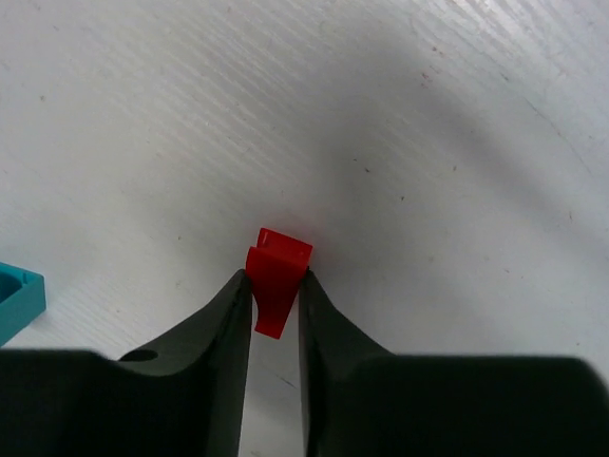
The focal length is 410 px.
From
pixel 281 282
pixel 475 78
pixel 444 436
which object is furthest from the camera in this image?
pixel 281 282

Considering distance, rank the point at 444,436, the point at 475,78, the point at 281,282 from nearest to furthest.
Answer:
1. the point at 444,436
2. the point at 475,78
3. the point at 281,282

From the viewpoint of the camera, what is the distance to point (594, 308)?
0.136 m

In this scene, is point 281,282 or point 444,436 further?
point 281,282

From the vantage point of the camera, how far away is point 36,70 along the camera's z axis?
13.2 centimetres

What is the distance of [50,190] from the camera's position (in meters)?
0.151

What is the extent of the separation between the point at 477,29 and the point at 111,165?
0.398ft

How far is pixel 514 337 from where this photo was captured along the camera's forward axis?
14.6 centimetres

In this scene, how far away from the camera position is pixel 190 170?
0.138 metres

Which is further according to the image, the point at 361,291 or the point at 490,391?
the point at 361,291

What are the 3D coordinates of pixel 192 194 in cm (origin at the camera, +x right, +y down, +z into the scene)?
(-3.9, -1.2, 14.2)

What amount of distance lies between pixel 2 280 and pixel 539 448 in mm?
198

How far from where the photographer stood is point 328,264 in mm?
145

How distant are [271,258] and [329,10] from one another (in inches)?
2.94

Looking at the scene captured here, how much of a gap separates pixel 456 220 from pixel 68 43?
134 millimetres

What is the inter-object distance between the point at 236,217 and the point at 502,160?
0.086m

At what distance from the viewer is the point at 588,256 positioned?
12.9 cm

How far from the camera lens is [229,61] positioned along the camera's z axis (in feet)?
0.399

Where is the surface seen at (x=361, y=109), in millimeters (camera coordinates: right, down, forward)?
(17, -35, 122)

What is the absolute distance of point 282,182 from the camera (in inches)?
5.32

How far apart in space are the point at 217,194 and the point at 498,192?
0.089 metres

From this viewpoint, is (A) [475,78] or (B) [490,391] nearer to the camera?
(B) [490,391]

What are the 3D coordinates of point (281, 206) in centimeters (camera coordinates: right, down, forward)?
(-0.8, -0.7, 13.9)
